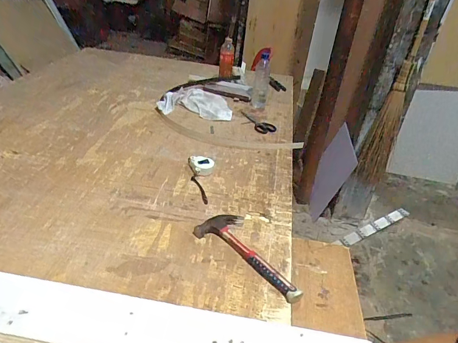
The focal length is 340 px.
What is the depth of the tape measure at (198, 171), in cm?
97.8
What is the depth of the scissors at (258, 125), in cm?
134.7
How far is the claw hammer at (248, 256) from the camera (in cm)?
76.3
